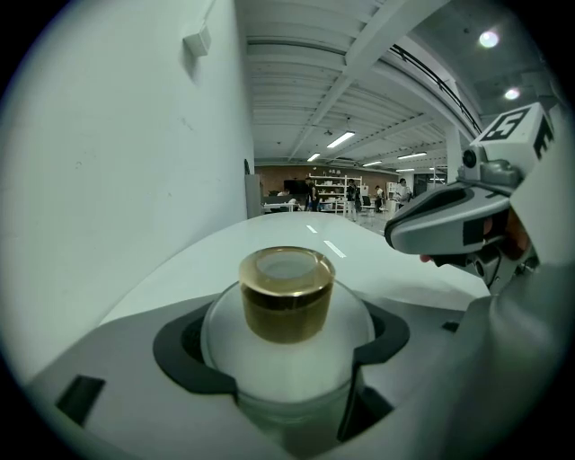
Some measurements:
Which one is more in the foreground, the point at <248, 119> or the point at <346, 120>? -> From the camera's viewpoint, the closer of the point at <248, 119> and the point at <346, 120> is the point at <248, 119>.
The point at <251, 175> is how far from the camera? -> The camera sees the point at <251, 175> at a depth of 118 centimeters.
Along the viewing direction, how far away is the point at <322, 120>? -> The camera is separated from the point at <322, 120> by 257 centimeters.
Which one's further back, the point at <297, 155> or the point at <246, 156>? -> Measured from the camera, the farther of the point at <297, 155> and the point at <246, 156> is the point at <297, 155>.
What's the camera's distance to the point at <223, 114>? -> Seen from the camera, the point at <223, 114> lies at a depth of 51 centimeters.
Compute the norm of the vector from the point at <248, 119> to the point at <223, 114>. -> distance from the point at <248, 119> to the point at <223, 114> is roughly 111 centimeters
